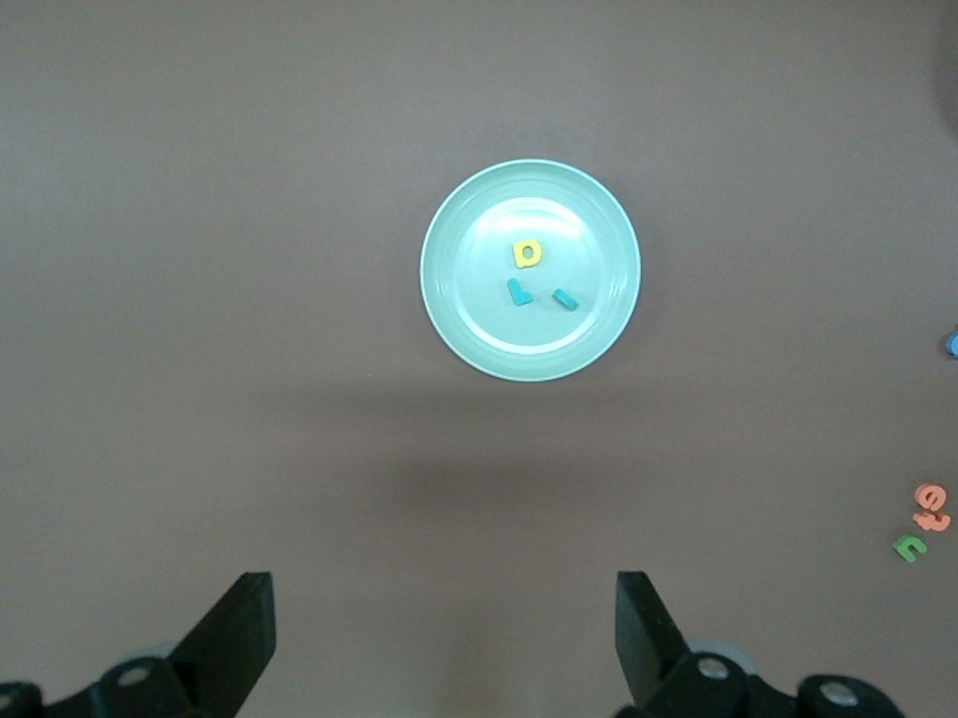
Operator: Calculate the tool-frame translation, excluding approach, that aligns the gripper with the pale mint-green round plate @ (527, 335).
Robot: 5.1cm right; 5.6cm up
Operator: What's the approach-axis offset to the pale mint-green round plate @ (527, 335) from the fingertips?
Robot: 39.2cm
